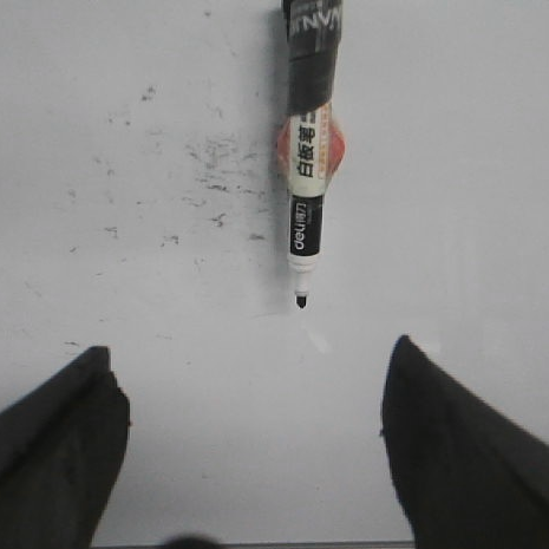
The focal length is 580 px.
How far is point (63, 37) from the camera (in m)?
0.236
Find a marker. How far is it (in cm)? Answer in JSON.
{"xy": [309, 142], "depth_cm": 22.5}
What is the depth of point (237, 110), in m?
0.250
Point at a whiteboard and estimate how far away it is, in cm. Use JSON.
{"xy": [84, 189], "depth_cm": 26.3}
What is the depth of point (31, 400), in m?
0.091
